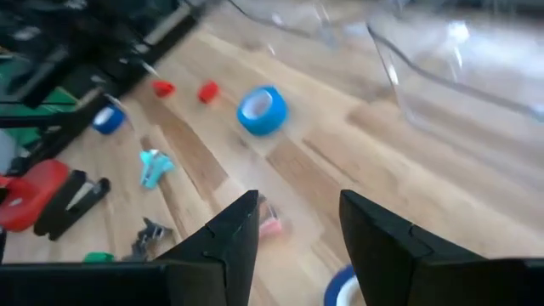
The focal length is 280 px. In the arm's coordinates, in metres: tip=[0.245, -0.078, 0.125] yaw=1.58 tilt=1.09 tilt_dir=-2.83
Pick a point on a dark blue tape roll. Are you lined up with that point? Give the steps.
Dark blue tape roll: at (346, 273)
Going straight down, the gripper lands at: (381, 279)
Offset right in the picture ~ -0.022 m
Offset up in the picture ~ 0.003 m
Picture right, in the arm's axes = (cos(yaw), sin(yaw)) = (cos(1.58), sin(1.58)) = (-0.009, 1.000)
Picture up, in the arm's axes = (-sin(yaw), cos(yaw)) = (-1.000, -0.009)
Move = offset right * picture right + offset up * picture up = -0.022 * (-0.009, 1.000) + 0.003 * (-1.000, -0.009) = (-0.003, -0.022) m
Goal = tip + move = (0.245, -0.078) + (-0.003, -0.022) = (0.242, -0.100) m
Length of the move = sqrt((-0.003)**2 + (-0.022)**2) = 0.022 m
Lined up (within 0.02 m)? 0.022 >= 0.02, so no
